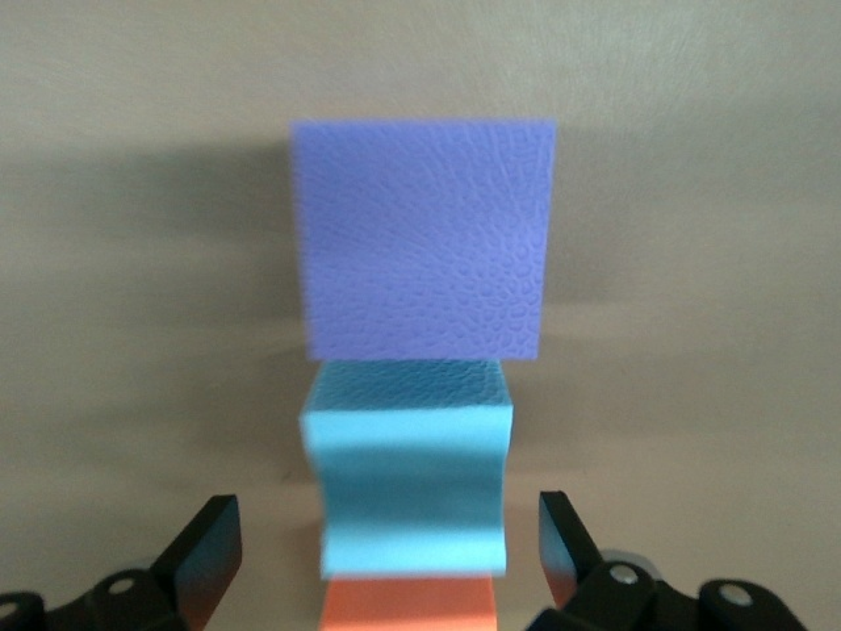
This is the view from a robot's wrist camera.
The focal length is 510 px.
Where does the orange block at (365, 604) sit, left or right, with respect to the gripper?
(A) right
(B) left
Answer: (B) left
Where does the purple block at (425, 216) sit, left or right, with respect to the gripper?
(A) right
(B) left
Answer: (A) right
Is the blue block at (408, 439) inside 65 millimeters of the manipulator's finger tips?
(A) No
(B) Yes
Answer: (B) Yes
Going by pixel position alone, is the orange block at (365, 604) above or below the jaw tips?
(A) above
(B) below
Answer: (B) below
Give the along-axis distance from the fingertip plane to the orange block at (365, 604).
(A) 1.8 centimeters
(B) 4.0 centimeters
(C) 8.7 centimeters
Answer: (A) 1.8 centimeters
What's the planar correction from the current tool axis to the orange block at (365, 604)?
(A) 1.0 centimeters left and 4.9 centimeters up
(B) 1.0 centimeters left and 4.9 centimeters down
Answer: (B) 1.0 centimeters left and 4.9 centimeters down
